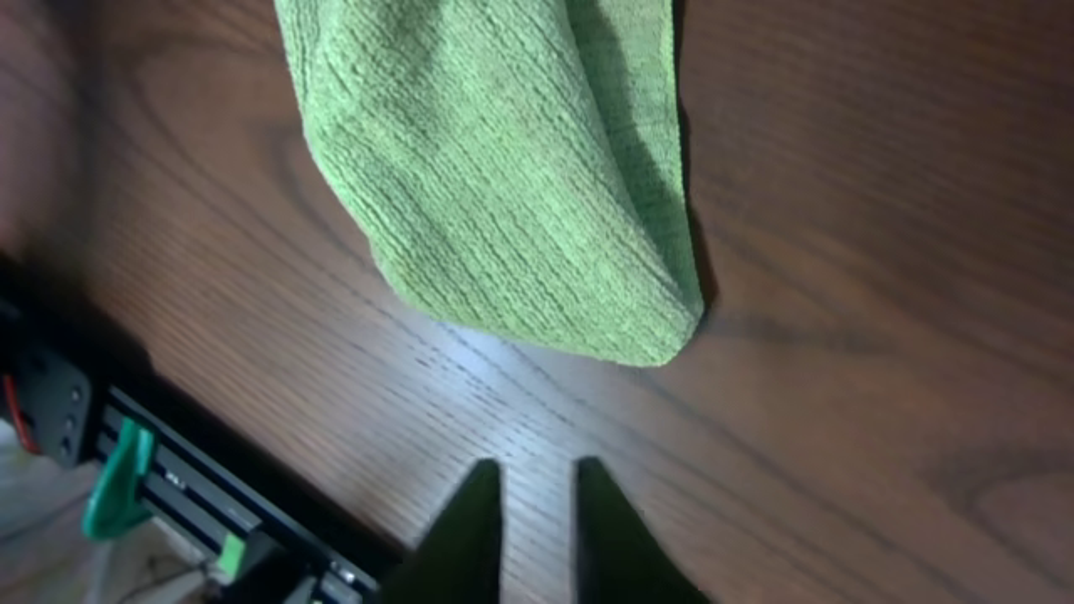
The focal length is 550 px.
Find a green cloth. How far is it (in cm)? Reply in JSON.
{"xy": [490, 109], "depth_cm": 20.3}
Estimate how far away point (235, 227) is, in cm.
29.1
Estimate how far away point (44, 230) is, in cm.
34.4
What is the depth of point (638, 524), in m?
0.070
